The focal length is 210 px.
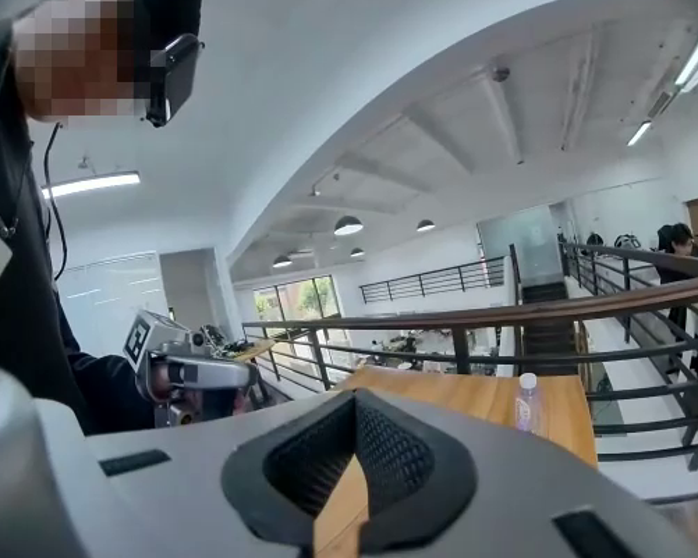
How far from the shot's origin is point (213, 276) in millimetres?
3194

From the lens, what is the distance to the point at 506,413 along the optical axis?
0.42 meters

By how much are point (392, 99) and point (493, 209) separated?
18.290 ft

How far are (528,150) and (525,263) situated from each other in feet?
9.96

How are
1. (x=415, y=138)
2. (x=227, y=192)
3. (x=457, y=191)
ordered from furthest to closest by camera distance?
(x=457, y=191) > (x=415, y=138) > (x=227, y=192)

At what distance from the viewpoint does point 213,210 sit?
9.822 feet

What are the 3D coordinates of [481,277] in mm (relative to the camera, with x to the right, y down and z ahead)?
(3726, -77, 5338)

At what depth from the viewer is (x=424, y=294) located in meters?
6.46

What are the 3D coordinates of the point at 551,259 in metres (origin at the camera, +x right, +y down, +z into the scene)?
(5.541, -0.628, 4.421)

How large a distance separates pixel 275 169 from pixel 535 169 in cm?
601.6

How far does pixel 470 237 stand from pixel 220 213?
6.05 meters

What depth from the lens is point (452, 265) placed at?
587.4 cm

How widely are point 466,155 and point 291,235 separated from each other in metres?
5.03

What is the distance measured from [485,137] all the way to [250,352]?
540.9 cm

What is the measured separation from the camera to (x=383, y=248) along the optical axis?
7501 millimetres

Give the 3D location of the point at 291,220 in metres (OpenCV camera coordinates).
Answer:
(-1.525, -1.569, 5.489)

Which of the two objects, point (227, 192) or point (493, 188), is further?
point (493, 188)

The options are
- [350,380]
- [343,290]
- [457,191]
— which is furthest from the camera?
[343,290]

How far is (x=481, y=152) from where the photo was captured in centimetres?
393.4

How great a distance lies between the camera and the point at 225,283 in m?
3.01

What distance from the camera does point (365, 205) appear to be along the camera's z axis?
5376 millimetres

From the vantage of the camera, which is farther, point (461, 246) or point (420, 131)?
point (461, 246)

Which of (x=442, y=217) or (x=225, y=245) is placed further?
(x=442, y=217)
